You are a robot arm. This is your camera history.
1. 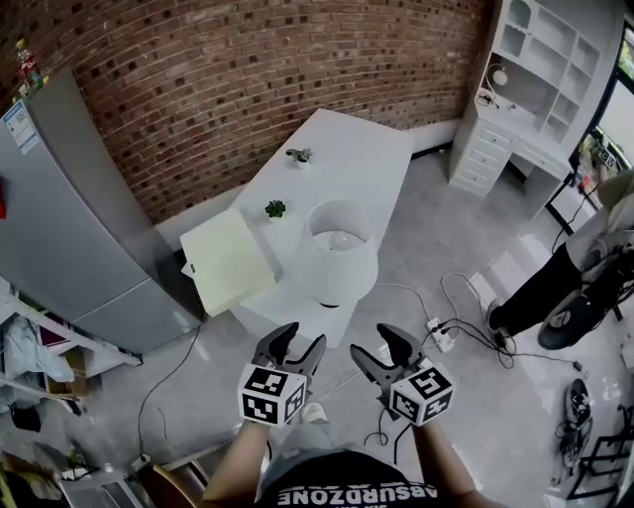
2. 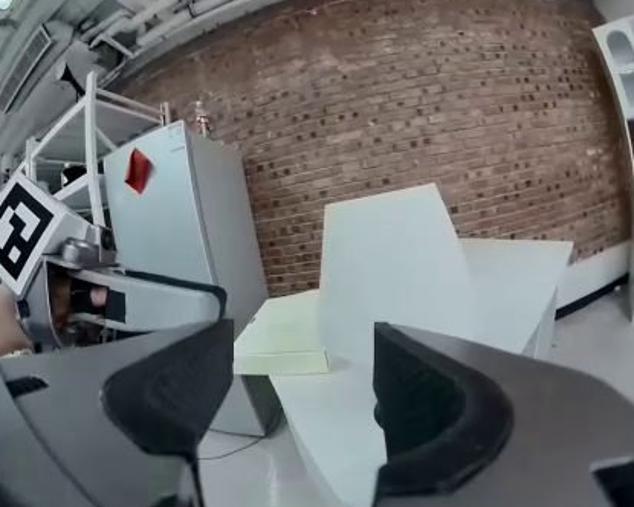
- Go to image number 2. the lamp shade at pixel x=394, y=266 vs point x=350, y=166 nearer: lamp shade at pixel x=394, y=266
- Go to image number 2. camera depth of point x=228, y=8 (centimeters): 92
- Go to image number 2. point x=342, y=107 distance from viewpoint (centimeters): 119
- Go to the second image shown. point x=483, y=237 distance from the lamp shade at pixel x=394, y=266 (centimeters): 137
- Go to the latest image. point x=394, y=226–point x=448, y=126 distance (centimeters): 131
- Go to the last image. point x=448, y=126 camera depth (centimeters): 114
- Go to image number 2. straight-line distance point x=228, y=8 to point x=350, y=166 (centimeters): 138
